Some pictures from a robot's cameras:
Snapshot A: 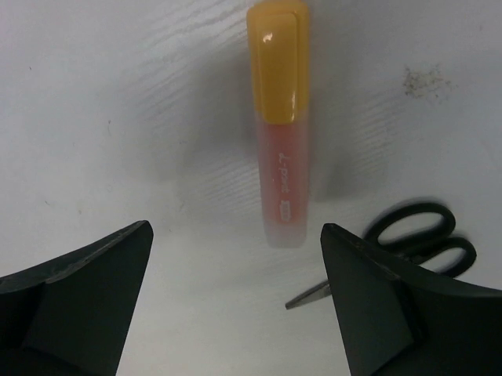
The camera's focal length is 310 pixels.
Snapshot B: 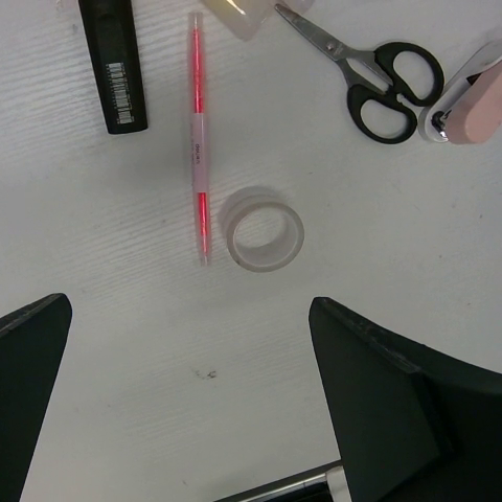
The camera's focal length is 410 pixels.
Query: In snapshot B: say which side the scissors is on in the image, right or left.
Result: Right
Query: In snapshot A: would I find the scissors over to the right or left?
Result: Right
